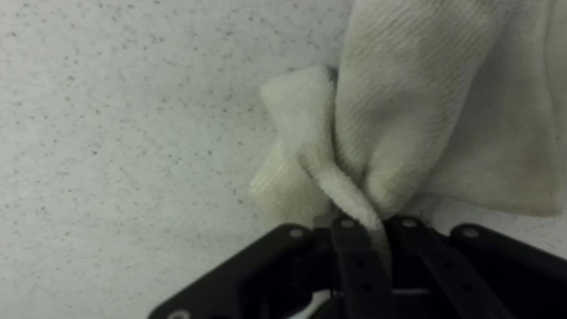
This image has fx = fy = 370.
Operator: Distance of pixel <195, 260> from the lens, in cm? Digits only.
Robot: 22.3
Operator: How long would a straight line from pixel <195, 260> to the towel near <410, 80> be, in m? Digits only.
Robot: 0.163
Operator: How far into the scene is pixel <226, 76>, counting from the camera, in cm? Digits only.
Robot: 15.5
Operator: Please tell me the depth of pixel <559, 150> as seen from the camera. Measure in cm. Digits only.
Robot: 15.9
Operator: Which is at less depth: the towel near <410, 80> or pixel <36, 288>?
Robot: towel near <410, 80>
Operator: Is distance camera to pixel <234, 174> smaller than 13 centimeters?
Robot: No
